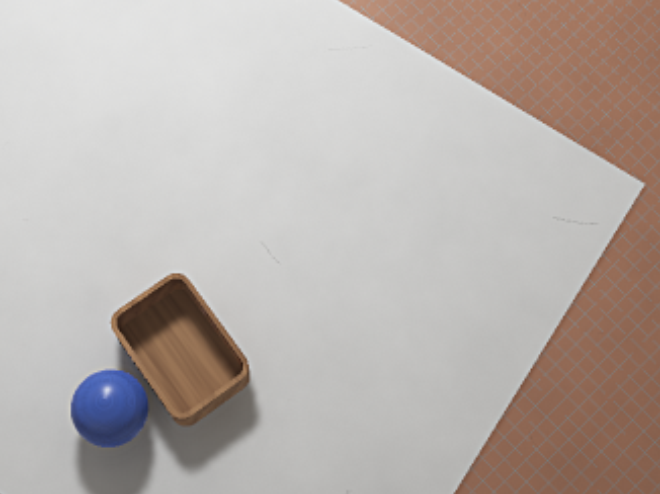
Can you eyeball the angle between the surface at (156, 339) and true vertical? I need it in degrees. 90
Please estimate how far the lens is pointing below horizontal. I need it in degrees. 72
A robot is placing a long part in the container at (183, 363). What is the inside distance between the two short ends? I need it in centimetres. 6.9
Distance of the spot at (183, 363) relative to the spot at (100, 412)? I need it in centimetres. 6.6
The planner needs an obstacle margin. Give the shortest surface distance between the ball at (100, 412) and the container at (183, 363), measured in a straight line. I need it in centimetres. 0.4
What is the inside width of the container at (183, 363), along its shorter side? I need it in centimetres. 4.6
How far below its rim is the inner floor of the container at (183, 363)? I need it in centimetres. 2.3
